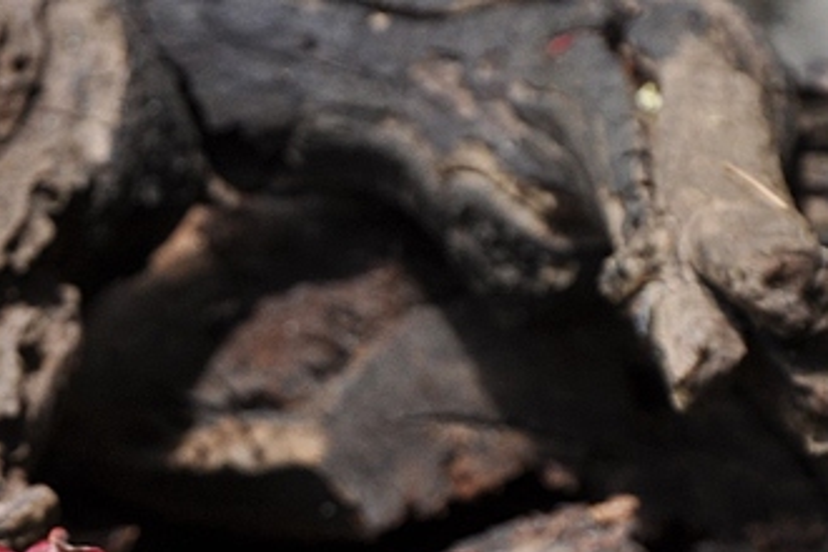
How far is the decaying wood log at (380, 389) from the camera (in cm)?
169.9
